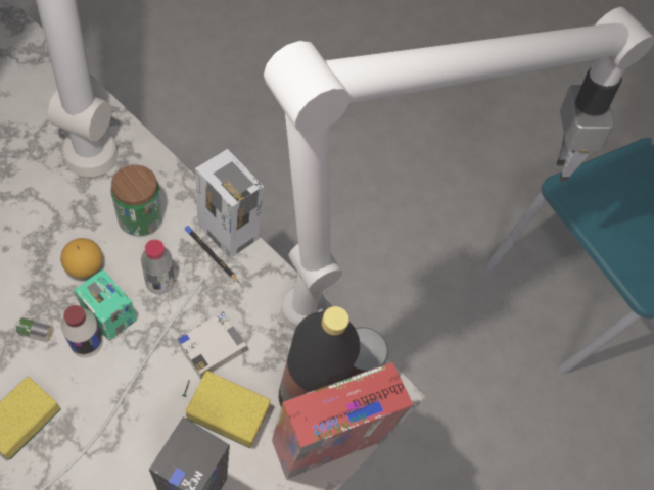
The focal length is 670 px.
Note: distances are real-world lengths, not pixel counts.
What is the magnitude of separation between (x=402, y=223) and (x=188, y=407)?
1.374m

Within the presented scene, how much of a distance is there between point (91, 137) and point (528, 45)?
709 millimetres

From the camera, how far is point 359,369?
0.991 meters

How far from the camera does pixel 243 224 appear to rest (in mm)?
1106

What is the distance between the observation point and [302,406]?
2.809 feet

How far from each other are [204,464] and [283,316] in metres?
0.361

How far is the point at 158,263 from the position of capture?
1042mm

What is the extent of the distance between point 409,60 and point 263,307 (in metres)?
0.574

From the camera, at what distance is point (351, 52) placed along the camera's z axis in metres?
2.611

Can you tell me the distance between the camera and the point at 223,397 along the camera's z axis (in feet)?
3.312

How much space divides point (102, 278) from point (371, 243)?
126.1 cm

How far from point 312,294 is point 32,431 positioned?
0.457 meters

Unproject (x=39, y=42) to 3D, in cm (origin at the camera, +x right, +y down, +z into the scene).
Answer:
(-59.2, -41.8, 135.7)

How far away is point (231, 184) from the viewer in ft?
3.436

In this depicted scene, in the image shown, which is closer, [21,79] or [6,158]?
[6,158]

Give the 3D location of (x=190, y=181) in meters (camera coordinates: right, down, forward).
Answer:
(-0.254, -0.119, 1.242)

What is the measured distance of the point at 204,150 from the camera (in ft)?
7.497

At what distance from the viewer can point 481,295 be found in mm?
2159

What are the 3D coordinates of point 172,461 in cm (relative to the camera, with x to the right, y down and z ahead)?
(-18.3, 25.6, 78.6)
